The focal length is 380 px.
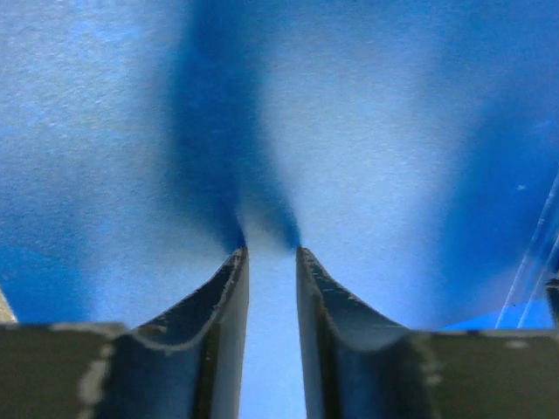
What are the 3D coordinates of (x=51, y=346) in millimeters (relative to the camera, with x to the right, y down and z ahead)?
(-20, 12, 32)

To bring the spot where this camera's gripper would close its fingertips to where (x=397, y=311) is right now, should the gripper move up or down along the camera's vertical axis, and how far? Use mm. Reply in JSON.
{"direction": "down", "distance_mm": 34}

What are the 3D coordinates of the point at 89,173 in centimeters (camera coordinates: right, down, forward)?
(-6.2, -1.2, 12.2)

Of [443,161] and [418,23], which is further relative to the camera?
[443,161]

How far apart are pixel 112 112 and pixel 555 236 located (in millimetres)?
216

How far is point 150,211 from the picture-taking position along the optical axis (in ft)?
0.441

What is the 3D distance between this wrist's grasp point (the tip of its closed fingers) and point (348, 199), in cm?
3.9

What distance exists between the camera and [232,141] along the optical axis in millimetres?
129

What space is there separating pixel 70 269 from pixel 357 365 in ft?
0.416

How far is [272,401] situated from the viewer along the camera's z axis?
0.687 ft

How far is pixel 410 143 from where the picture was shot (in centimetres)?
14.6

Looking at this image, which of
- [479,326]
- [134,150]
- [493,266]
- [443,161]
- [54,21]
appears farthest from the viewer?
[479,326]

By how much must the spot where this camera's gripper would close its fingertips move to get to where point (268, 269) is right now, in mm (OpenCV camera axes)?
(-2, 6, 11)

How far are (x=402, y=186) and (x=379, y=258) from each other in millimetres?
37

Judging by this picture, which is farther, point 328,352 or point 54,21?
point 54,21

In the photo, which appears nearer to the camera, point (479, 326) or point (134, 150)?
point (134, 150)

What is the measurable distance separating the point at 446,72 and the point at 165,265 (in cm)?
12.7

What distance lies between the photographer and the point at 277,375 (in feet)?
0.653

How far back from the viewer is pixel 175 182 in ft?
0.430

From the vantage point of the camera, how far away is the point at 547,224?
19.0cm

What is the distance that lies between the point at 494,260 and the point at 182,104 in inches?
6.72

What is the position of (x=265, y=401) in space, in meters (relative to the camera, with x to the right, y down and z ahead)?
(-0.008, 0.107, 0.208)

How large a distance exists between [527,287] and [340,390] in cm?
20.5

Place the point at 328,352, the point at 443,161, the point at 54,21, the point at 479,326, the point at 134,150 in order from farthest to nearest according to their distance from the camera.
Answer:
1. the point at 479,326
2. the point at 443,161
3. the point at 134,150
4. the point at 54,21
5. the point at 328,352

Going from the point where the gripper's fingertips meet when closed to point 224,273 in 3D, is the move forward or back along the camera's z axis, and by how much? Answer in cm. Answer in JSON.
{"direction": "back", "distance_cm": 3.7}

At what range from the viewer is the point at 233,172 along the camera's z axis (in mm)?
134

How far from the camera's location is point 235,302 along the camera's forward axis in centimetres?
10.4
